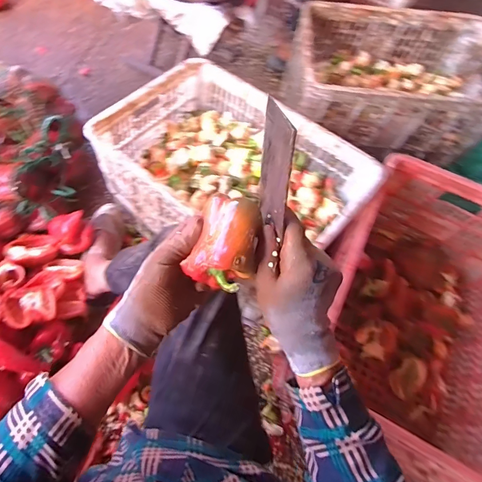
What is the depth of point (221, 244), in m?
0.340
